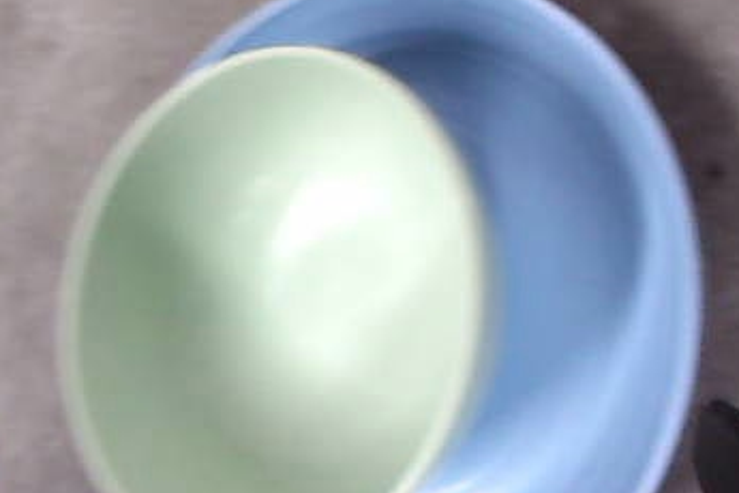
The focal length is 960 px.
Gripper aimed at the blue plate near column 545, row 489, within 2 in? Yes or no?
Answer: no
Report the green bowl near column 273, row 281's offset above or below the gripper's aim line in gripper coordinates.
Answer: down 2.6 in
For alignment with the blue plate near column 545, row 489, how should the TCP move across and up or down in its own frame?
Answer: right 2.2 in, down 3.8 in
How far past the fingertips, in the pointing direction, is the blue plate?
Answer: 4.4 in
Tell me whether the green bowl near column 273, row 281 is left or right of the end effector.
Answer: left
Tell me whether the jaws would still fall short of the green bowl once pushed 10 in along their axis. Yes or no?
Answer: no
